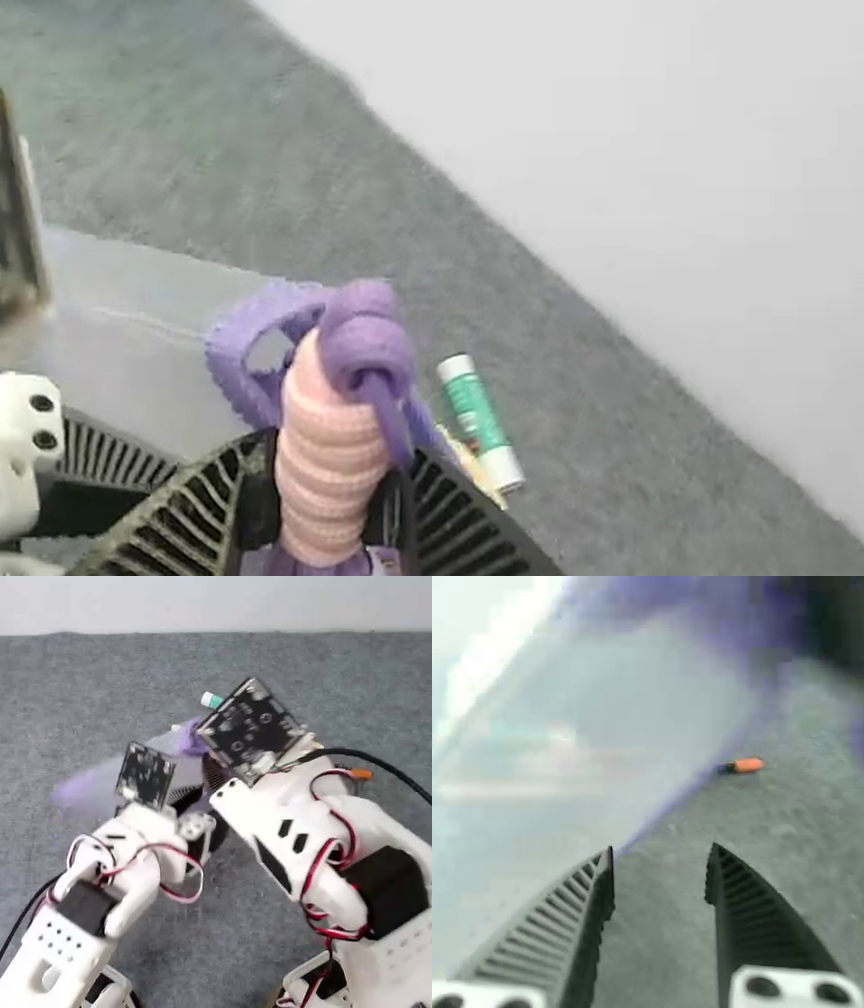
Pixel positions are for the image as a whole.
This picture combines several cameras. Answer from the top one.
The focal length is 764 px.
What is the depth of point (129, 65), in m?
0.550
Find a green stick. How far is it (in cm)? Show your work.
Location: (480, 420)
Edge pixels: (449, 356), (509, 490)
Size in the image = √((509 - 449)² + (490 - 356)²) = 147 px
True size ≈ 8.7 cm
Depth = focal length · true size / size in the image = 764 · 8.7 / 147 = 45.2 cm
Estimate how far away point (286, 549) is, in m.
0.129
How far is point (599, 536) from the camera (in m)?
0.429
